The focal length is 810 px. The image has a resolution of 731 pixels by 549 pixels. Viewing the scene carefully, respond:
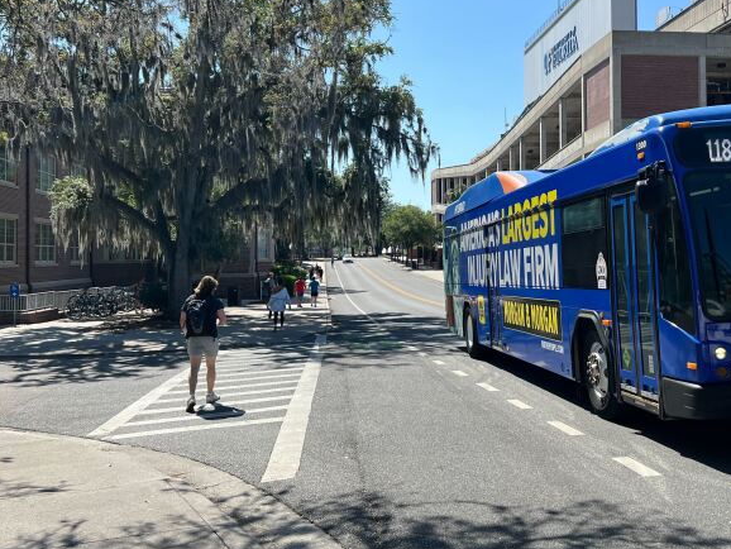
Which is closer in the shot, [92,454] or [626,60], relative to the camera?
[92,454]

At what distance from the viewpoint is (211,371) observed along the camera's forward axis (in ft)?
36.4

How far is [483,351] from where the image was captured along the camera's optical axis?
55.3 feet

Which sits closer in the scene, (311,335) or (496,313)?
(496,313)

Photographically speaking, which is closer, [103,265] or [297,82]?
[297,82]

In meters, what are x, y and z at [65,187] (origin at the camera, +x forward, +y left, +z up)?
(30.68, 10.98, 3.21)

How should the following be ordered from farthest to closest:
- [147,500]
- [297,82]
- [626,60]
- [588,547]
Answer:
[626,60] → [297,82] → [147,500] → [588,547]

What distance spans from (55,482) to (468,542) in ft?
12.7

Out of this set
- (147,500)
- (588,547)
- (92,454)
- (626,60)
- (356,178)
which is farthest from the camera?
(626,60)

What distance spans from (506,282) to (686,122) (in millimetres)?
6329

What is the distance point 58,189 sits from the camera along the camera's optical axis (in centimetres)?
3160

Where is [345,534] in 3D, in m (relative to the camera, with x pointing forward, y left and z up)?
(5.71, 0.13, -1.79)

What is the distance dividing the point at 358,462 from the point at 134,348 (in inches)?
587

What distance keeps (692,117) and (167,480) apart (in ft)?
18.5

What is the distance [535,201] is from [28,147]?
69.2 ft

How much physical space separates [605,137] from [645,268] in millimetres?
37123

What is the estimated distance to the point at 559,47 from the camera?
6488cm

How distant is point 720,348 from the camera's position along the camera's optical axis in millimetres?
6493

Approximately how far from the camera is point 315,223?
2970 cm

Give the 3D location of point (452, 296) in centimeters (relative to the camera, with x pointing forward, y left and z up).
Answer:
(1857, -200, -51)

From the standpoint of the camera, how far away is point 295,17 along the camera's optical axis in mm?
9868

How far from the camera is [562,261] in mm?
10110

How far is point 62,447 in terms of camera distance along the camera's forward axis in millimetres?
9005
